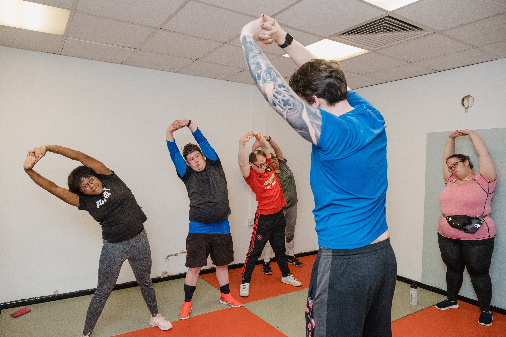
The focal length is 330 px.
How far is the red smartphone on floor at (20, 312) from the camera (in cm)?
301.8
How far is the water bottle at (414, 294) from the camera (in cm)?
340.4
